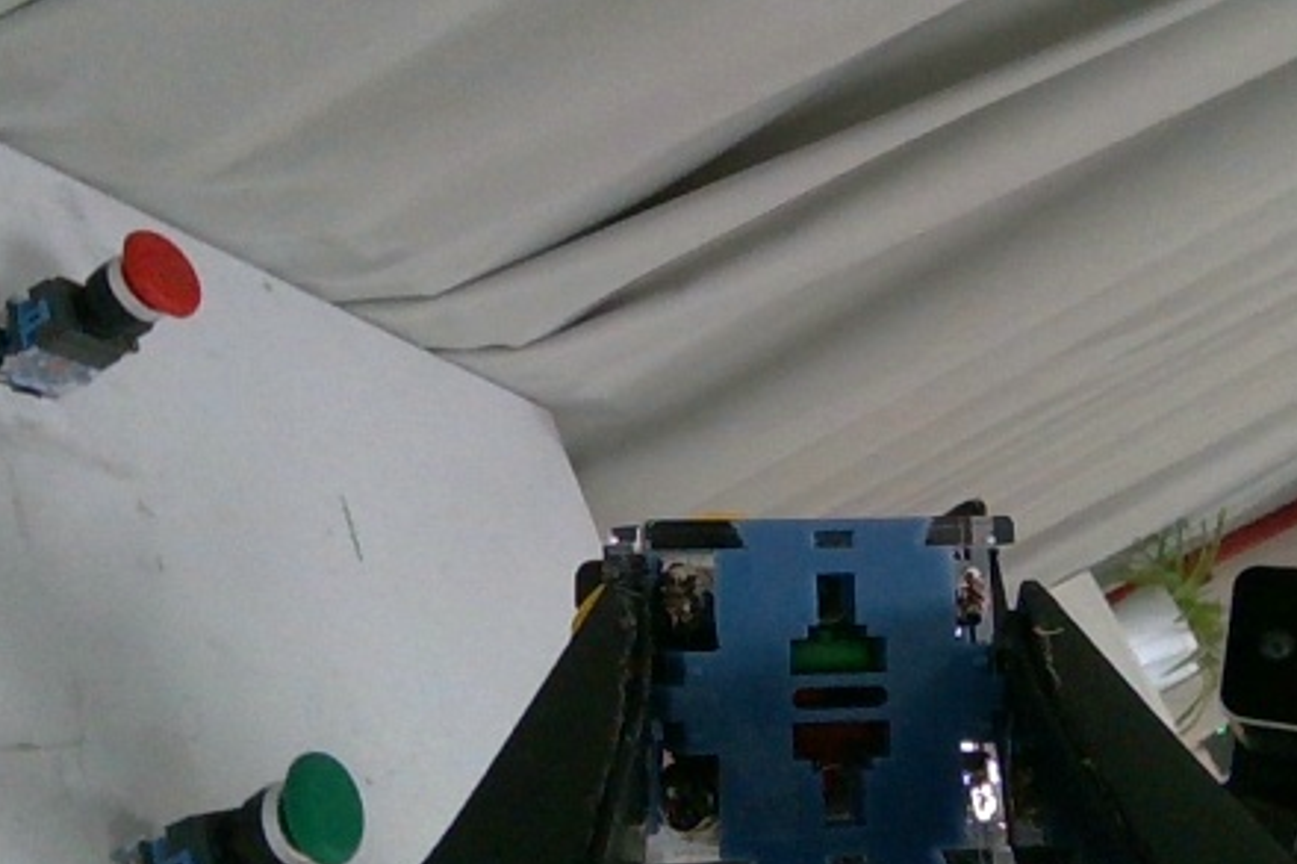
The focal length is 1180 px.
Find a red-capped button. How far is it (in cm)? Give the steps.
Pixel: (160, 272)
Edges: (127, 242), (194, 309)
Size in pixels = sqrt((194 - 127)^2 + (309 - 242)^2) = 95 px
Physical size ≈ 3.5 cm
Distance = focal length * physical size / size in pixels = 1180 * 3.5 / 95 = 43.5 cm
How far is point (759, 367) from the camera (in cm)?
106.2
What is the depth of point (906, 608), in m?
0.095
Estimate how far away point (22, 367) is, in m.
0.450
